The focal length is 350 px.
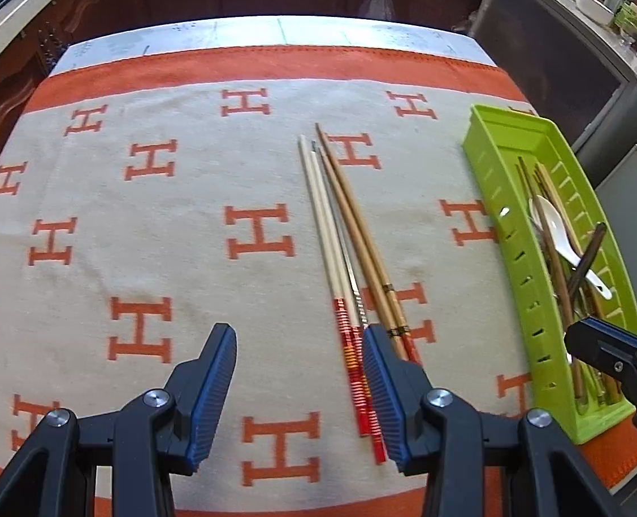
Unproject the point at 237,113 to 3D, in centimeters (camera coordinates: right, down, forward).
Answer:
(-7.6, -13.7, 30.3)

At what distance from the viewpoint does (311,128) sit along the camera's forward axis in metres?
0.303

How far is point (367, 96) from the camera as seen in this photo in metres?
0.335

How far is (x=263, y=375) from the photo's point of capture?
0.205m

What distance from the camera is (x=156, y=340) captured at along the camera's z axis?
205mm

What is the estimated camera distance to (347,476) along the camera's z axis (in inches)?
7.12

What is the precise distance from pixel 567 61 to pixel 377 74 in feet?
2.000

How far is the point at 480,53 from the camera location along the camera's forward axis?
44.2 cm

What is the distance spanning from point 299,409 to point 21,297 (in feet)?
0.750

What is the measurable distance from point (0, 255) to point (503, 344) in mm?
420

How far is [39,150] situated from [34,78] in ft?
0.967

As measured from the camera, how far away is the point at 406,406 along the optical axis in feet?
0.252

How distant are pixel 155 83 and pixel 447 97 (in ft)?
1.090

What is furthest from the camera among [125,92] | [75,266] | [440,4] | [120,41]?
[440,4]

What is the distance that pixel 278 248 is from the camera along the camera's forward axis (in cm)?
24.5

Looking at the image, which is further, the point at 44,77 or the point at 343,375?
the point at 44,77

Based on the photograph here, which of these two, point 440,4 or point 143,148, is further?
point 440,4

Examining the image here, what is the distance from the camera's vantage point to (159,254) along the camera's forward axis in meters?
0.231

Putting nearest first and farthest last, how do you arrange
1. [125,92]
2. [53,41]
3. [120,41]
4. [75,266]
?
[75,266] → [125,92] → [120,41] → [53,41]

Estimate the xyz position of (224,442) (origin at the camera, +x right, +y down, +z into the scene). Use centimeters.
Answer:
(-5.4, 11.2, 18.3)

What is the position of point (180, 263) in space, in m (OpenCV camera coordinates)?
(-0.096, 0.005, 0.231)

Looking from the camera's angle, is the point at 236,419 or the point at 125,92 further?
the point at 125,92

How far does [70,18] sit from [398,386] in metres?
0.822
